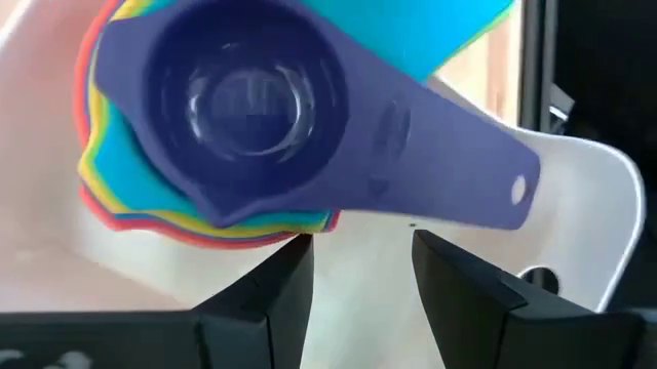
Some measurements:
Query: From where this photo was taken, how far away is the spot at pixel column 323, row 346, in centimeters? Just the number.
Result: 19.3
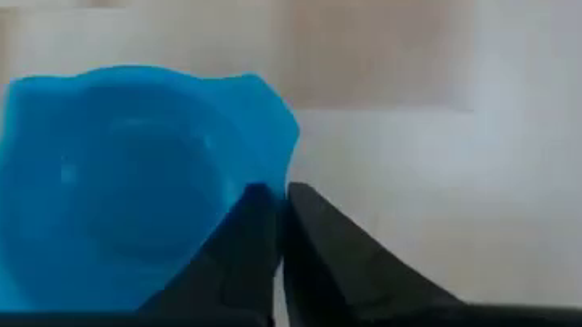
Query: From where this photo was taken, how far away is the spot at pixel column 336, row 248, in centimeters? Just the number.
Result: 7.8
